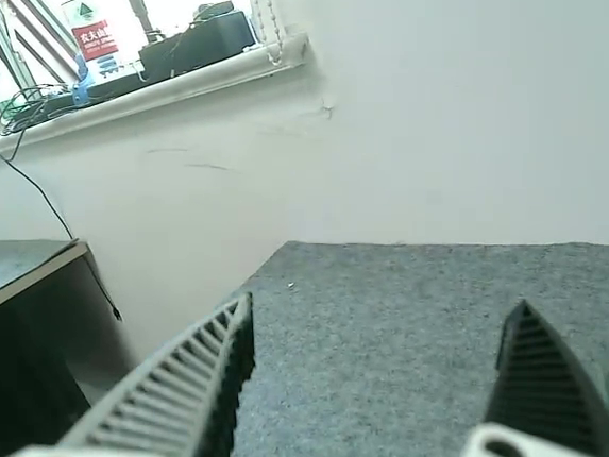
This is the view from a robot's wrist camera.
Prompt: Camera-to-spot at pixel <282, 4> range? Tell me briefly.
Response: It's roughly 52.4cm from the lens.

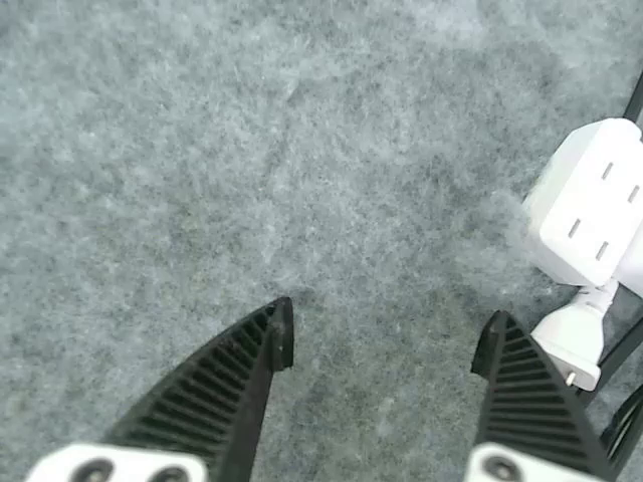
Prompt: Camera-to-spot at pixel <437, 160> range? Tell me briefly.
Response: It's roughly 14.3cm from the lens.

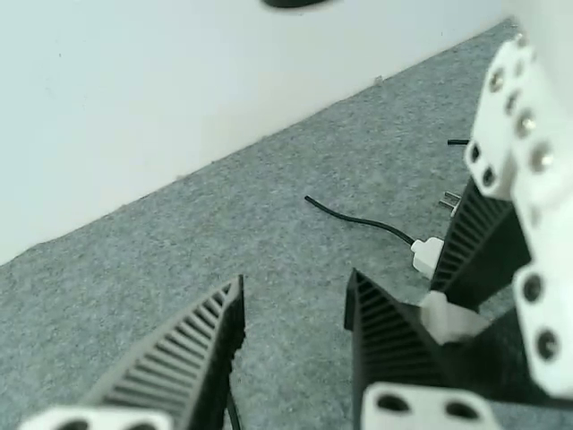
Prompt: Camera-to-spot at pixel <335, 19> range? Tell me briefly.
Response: It's roughly 50.2cm from the lens.

